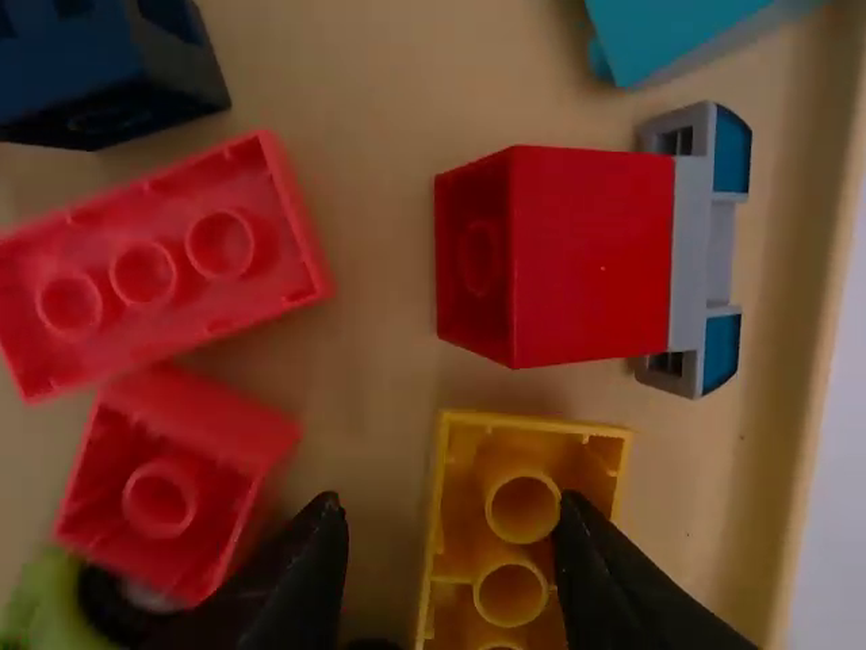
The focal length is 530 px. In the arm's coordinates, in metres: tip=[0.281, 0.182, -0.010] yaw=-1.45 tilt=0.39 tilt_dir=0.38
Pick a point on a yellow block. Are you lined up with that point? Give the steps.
Yellow block: at (456, 454)
Where the gripper would land: (449, 513)
Gap right in the picture ≈ 0.001 m
Gap up in the picture ≈ 0.011 m
Picture right, in the arm's axes = (cos(yaw), sin(yaw)) = (cos(-1.45), sin(-1.45)) = (0.121, -0.993)
Picture up, in the arm's axes = (-sin(yaw), cos(yaw)) = (0.993, 0.121)
Move = gap right · picture right + gap up · picture up = 0.001 · (0.121, -0.993) + 0.011 · (0.993, 0.121) = (0.011, 0.000) m
Target = tip + move = (0.281, 0.182) + (0.011, 0.000) = (0.292, 0.182) m
Length of the move = √(0.011² + 0.000²) = 0.011 m
Lined up (within 0.02 m)? 0.011 < 0.02, so yes
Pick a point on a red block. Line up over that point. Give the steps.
Red block: at (596, 256)
Where the gripper would land: (449, 513)
Gap right in the picture ≈ 0.024 m
Gap up in the picture ≈ 0.046 m
Picture right, in the arm's axes = (cos(yaw), sin(yaw)) = (cos(-1.45), sin(-1.45)) = (0.121, -0.993)
Picture up, in the arm's axes = (-sin(yaw), cos(yaw)) = (0.993, 0.121)
Move = gap right · picture right + gap up · picture up = 0.024 · (0.121, -0.993) + 0.046 · (0.993, 0.121) = (0.049, -0.018) m
Target = tip + move = (0.281, 0.182) + (0.049, -0.018) = (0.330, 0.164) m
Length of the move = √(0.049² + (-0.018)²) = 0.052 m
Lined up already (within 0.02 m)? 0.052 ≥ 0.02, so no
